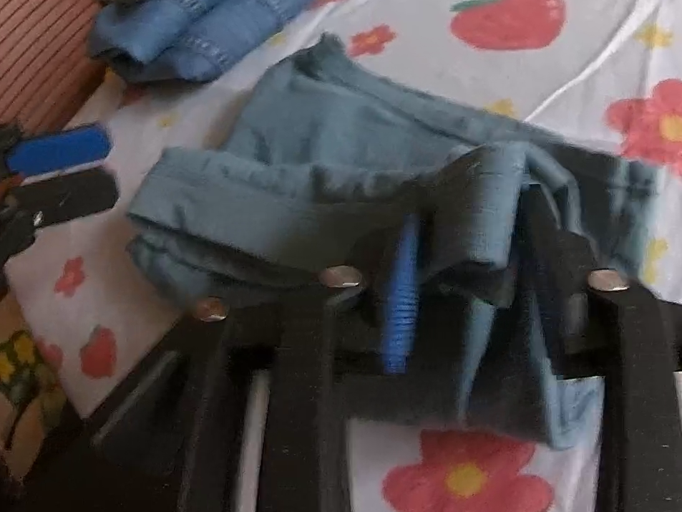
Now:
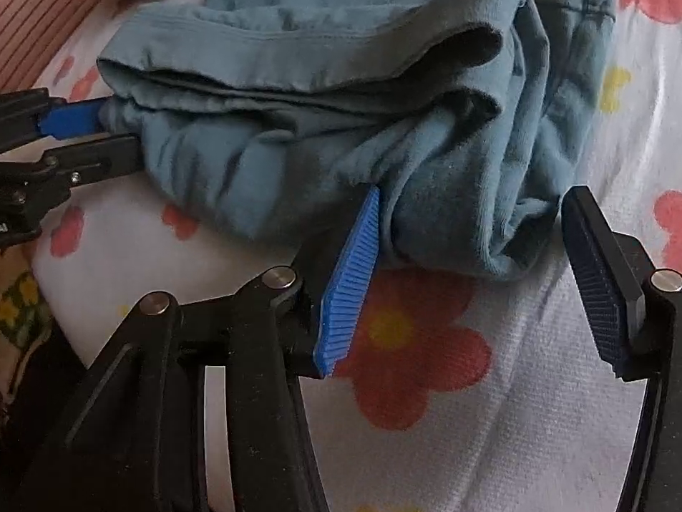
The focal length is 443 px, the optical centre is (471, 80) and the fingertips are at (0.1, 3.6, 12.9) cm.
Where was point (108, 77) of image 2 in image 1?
[139, 229]
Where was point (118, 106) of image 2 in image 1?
[152, 254]
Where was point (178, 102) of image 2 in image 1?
[221, 267]
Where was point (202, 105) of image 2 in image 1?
[247, 275]
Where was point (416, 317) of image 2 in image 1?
[487, 468]
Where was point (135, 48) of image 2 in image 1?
[167, 205]
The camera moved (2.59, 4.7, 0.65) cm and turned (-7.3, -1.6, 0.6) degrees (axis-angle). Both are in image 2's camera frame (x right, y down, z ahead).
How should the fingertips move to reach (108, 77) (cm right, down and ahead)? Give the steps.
In image 1: (139, 229)
Lens distortion: too large to triangulate
Depth by eye ≈ 15.2 cm
Right of the camera ≈ -16.7 cm
Down from the camera ≈ -0.1 cm
Offset = (right, down, depth) - fingertips = (-16.7, -0.1, 15.2) - (0.1, 3.6, 12.9) = (-16.8, -3.7, 2.3) cm
Between the fingers? no
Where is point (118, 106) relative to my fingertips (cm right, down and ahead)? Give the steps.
In image 1: (152, 254)
Lens distortion: too large to triangulate
Depth by eye ≈ 15.9 cm
Right of the camera ≈ -16.6 cm
Down from the camera ≈ 1.2 cm
Offset = (right, down, depth) - fingertips = (-16.6, 1.2, 15.9) - (0.1, 3.6, 12.9) = (-16.7, -2.4, 3.0) cm
Between the fingers? no
